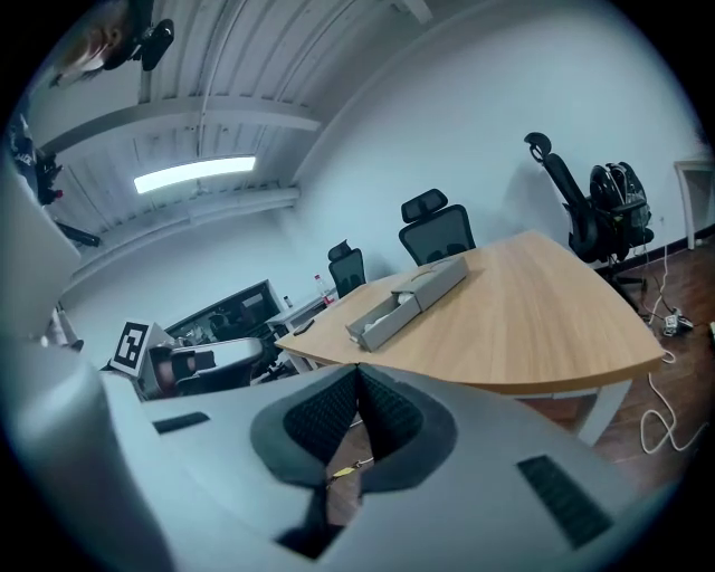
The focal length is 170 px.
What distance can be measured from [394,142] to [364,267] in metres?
1.56

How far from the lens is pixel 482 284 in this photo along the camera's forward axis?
398 millimetres

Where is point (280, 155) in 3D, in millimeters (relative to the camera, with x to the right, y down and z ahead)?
(-1201, -2014, 2136)

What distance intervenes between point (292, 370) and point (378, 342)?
2.25 metres

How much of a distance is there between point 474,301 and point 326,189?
2.40 meters

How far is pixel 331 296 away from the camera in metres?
1.07

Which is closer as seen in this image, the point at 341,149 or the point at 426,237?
the point at 426,237

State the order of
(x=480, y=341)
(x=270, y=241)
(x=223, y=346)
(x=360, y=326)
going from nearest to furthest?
(x=223, y=346) < (x=480, y=341) < (x=360, y=326) < (x=270, y=241)

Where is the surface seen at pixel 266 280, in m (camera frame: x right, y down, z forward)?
(-1.593, -0.053, 2.739)

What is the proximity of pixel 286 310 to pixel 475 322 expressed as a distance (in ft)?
9.04

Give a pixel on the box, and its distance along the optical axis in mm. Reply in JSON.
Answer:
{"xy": [409, 298], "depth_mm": 420}

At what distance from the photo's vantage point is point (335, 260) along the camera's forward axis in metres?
1.97

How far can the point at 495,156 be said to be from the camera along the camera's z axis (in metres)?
0.95

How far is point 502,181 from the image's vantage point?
1.00 meters

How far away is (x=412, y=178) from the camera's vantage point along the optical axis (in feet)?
4.85

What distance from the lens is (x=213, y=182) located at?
190.5 centimetres

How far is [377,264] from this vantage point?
2198 mm

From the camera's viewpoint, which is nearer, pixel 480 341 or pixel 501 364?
pixel 501 364
